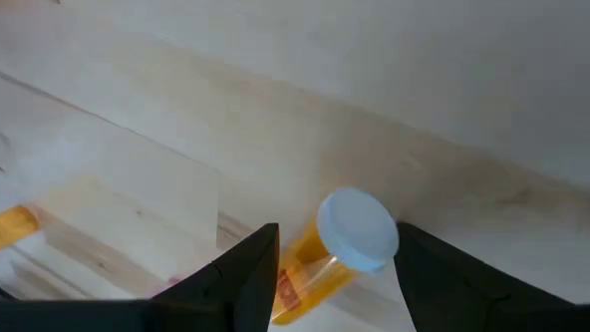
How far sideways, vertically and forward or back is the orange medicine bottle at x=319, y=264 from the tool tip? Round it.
1 centimeter to the left, 1 centimeter down and 0 centimeters forward, gripper frame.
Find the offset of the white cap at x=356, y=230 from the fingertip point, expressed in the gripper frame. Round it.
You'd move 0 centimeters to the right, 1 centimeter up and 1 centimeter back.
